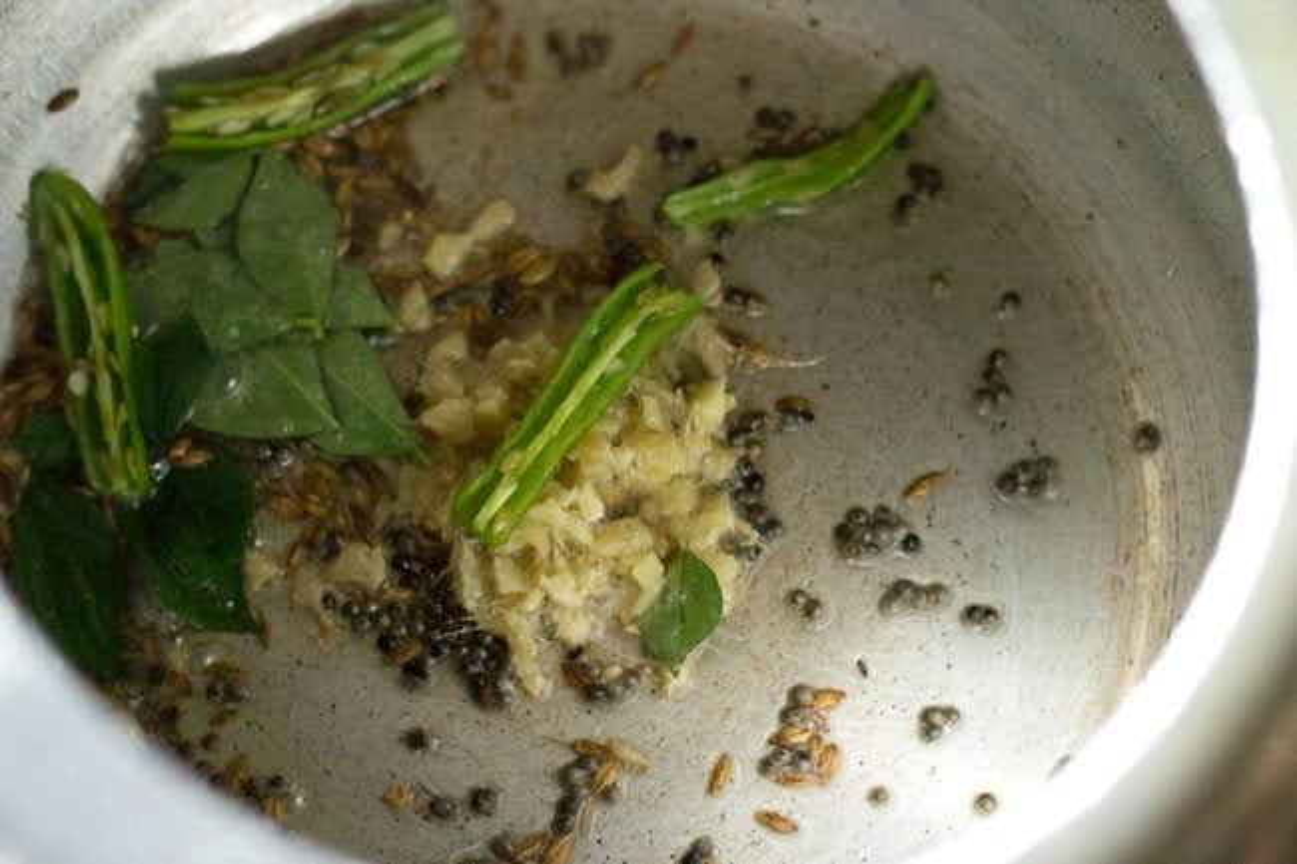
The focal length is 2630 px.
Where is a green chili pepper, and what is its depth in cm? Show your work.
Location: (92, 332)
Edges: (56, 172), (128, 499)
Span in pixels = √((128 - 56)² + (499 - 172)²) = 335 px
Actual span ≈ 4.5 cm
Distance = focal length × actual span / span in pixels = 2630 × 4.5 / 335 = 35.3 cm
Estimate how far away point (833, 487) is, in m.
0.36
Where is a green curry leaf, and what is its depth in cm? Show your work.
Location: (70, 573)
Edges: (38, 471), (104, 677)
Span in pixels = √((104 - 38)² + (677 - 471)²) = 216 px
Actual span ≈ 2.9 cm
Distance = focal length × actual span / span in pixels = 2630 × 2.9 / 216 = 35.3 cm
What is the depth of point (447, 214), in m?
0.37
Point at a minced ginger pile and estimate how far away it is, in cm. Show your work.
Location: (589, 495)
Edges: (398, 511), (737, 451)
Span in pixels = √((737 - 398)² + (511 - 451)²) = 344 px
Actual span ≈ 4.6 cm
Distance = focal length × actual span / span in pixels = 2630 × 4.6 / 344 = 35.2 cm
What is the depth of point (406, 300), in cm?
36.3
